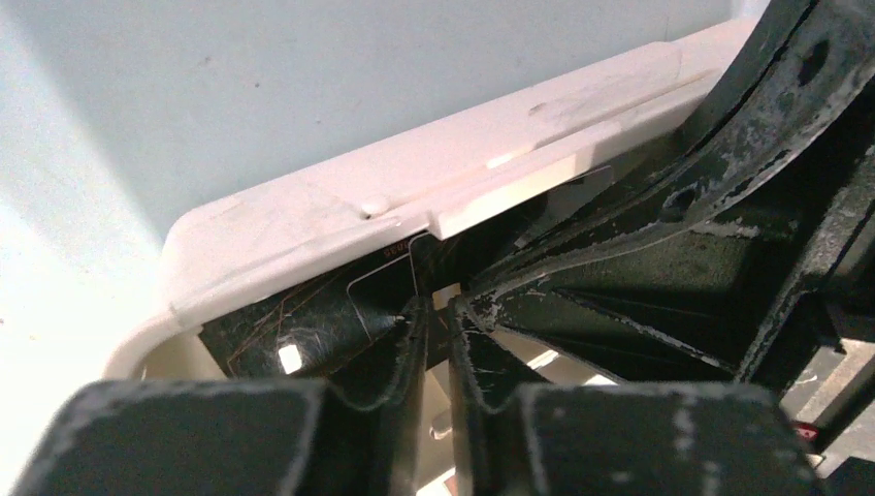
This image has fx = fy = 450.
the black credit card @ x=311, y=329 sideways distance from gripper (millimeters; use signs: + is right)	-38
